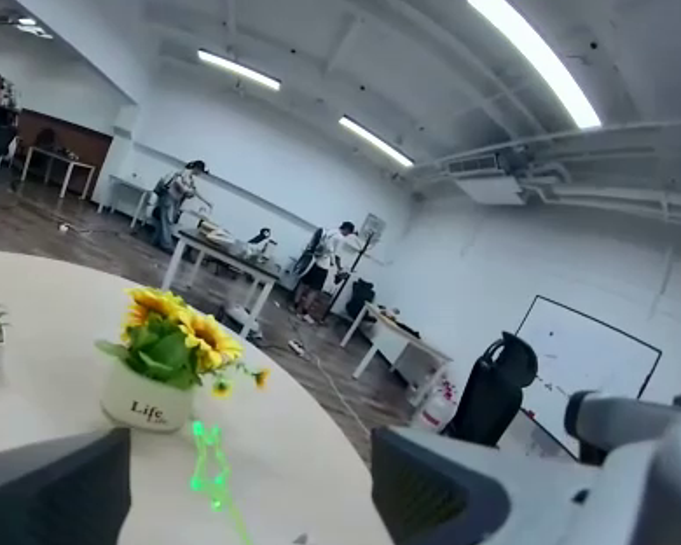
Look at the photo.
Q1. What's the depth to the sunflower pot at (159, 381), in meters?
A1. about 0.234 m

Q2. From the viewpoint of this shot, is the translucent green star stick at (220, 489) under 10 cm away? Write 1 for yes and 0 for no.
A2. 0

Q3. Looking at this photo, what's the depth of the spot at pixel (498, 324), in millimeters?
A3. about 2921 mm

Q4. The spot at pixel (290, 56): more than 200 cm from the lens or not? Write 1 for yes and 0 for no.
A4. 1

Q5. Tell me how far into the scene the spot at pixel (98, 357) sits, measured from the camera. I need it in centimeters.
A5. about 27.1 cm

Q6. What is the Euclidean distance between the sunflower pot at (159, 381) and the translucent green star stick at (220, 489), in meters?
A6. about 0.154 m

